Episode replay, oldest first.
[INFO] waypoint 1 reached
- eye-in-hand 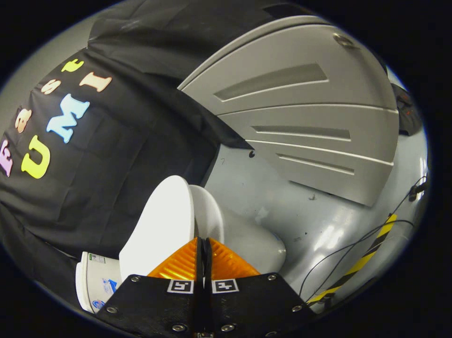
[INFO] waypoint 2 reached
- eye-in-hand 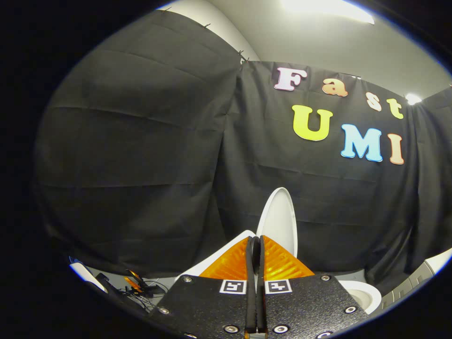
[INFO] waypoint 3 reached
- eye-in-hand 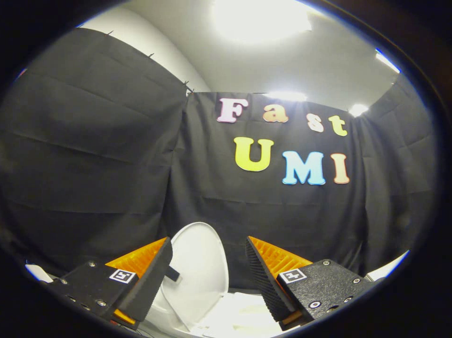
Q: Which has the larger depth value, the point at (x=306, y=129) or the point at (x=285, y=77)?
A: The point at (x=285, y=77)
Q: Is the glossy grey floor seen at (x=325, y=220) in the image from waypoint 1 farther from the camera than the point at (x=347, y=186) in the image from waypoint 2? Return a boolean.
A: False
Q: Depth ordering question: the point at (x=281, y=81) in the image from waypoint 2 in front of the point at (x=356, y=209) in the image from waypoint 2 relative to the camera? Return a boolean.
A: False
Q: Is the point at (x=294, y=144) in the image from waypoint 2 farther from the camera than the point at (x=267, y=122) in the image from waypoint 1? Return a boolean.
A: True
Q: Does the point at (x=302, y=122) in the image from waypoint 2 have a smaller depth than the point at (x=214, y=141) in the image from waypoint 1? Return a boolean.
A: True
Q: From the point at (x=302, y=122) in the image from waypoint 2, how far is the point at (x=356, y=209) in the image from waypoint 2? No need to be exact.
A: About 87 cm
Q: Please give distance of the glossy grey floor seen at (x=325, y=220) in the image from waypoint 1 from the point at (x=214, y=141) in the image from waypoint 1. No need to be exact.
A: About 104 cm
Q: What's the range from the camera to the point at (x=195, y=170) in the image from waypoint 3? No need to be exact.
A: About 114 cm
